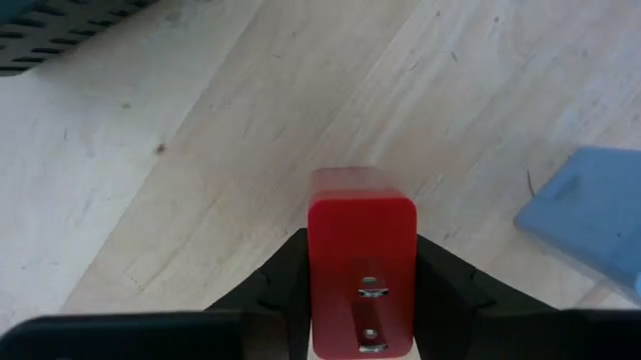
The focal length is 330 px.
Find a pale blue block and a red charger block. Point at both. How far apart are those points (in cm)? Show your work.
Pale blue block: at (591, 214), depth ~ 10.9 cm
Red charger block: at (361, 262), depth ~ 8.1 cm
Offset in the image plane ~ 8.3 cm
Depth offset = 10.9 - 8.1 = 2.8 cm
Total distance = sqrt(offset in the image plane**2 + depth offset**2) = sqrt(8.3**2 + 2.8**2) = 8.8 cm
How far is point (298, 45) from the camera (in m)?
0.122
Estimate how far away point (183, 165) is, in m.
0.129
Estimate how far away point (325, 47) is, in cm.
12.3
